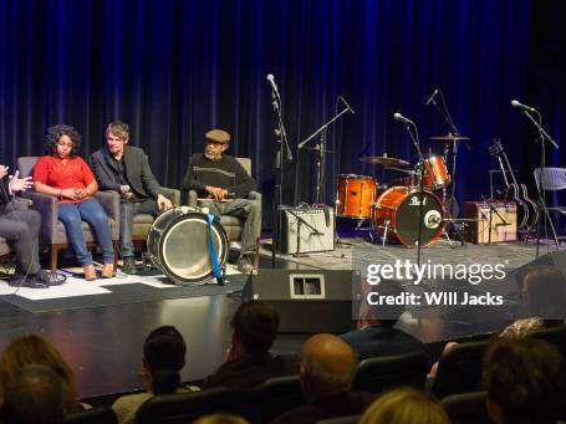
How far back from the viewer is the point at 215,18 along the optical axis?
361 inches

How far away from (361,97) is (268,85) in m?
1.16

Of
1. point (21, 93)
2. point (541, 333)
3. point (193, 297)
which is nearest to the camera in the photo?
point (541, 333)

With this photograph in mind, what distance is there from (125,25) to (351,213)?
2701 mm

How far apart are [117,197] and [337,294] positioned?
2.82m

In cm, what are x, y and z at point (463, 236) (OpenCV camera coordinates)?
(174, 24, 971)

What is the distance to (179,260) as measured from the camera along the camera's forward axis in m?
7.09

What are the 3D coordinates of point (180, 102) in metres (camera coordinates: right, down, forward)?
(-0.93, -1.00, 9.15)

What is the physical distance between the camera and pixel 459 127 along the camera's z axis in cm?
1092

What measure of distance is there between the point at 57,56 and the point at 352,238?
133 inches

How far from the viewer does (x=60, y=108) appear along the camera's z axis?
8381 millimetres

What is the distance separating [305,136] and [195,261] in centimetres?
319

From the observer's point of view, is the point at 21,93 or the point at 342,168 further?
the point at 342,168

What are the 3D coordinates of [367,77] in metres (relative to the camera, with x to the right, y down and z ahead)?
(0.87, -1.38, 10.29)

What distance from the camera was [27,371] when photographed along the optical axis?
2.57 m

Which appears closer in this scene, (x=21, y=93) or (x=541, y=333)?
(x=541, y=333)

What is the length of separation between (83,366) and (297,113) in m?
5.39

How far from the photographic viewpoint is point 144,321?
5.96 metres

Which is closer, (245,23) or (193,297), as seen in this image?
(193,297)

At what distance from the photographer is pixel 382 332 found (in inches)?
163

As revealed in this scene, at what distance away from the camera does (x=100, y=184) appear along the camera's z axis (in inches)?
301

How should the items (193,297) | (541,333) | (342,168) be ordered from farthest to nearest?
(342,168)
(193,297)
(541,333)

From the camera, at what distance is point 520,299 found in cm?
492
